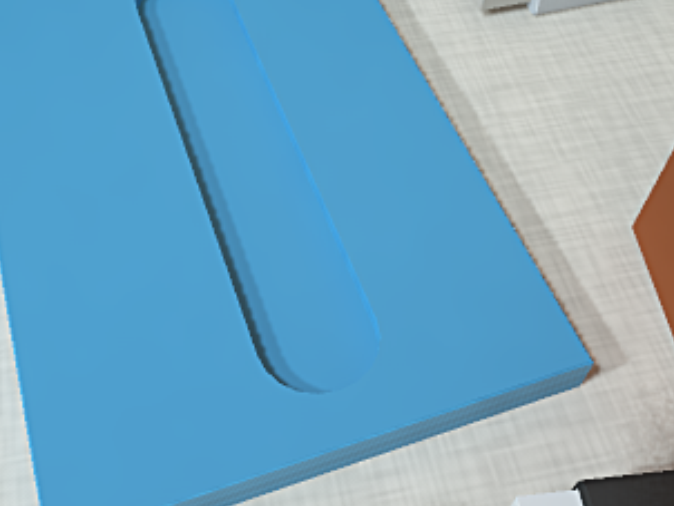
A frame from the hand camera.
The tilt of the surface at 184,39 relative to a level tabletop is 0 deg.
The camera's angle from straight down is 34 deg.
